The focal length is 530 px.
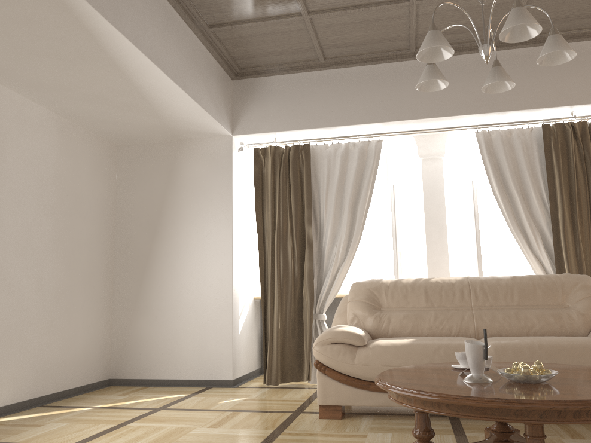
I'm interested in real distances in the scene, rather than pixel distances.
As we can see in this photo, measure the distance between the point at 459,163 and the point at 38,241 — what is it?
403 centimetres

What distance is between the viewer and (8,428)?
127 inches

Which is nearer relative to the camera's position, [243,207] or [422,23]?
[422,23]

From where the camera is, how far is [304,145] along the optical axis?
16.3 feet

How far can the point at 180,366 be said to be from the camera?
15.8 ft

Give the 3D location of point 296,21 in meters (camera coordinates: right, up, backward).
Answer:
(0.01, 1.57, -4.15)

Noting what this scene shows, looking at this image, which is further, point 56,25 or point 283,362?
point 283,362

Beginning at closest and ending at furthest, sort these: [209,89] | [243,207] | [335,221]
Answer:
[209,89] < [335,221] < [243,207]

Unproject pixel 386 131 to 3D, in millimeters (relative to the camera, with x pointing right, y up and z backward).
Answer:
(855, 847, -4974)

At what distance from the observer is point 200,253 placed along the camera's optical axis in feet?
16.1

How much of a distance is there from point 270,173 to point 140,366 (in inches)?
84.6

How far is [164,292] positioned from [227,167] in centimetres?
130

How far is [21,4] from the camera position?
2.79 metres

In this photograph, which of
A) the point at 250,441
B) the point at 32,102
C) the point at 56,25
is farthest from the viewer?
the point at 32,102

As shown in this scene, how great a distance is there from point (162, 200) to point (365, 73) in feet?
7.36

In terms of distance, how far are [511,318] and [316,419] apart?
1.50m

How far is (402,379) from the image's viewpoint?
2.23 metres

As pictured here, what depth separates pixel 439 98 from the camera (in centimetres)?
465

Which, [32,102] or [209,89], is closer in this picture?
[32,102]

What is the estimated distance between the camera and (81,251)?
15.1ft

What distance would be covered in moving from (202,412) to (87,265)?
1.86m

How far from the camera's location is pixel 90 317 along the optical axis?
469 centimetres

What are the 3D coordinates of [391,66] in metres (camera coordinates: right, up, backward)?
(0.87, 1.40, -4.79)
